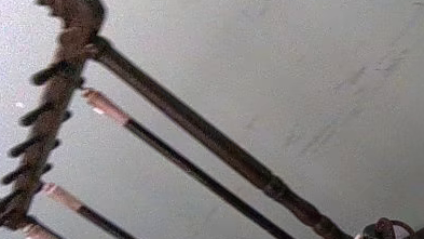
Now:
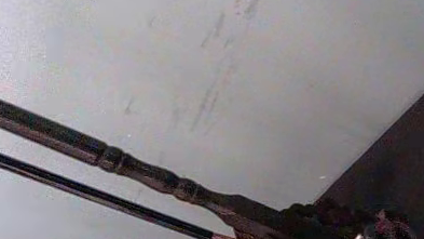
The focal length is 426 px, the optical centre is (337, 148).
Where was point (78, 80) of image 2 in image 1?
[217, 92]
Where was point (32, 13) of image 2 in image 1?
[203, 31]
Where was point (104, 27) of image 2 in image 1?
[257, 55]
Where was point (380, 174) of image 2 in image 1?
out of view
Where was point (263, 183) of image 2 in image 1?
[346, 217]
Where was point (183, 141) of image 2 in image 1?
[288, 163]
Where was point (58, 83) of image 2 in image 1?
[200, 90]
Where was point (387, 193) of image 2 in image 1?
out of view
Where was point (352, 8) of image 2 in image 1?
out of view
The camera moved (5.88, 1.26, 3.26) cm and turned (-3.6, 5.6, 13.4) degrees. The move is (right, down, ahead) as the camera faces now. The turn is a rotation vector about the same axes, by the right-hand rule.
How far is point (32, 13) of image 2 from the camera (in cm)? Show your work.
Match in image 1: (203, 31)
Lens distortion: small
Without the rotation = (203, 31) rotated by (3.6, -5.6, -13.4) degrees = (125, 38)
Parallax in x = 125 − 32 = 93 px
Pixels from centre = 125 − 337 = -212 px
Depth = (focal length × move right − pixels from centre × move ahead) / parallax = (426 × 5.88 − (-212) × 3.26) / 93 = (2504.88 − (-691.12)) / 93 = 3196 / 93 = 34.4 cm
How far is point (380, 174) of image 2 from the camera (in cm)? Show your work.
Match in image 1: out of view, so can't triangulate
Depth ≈ 39.1 cm
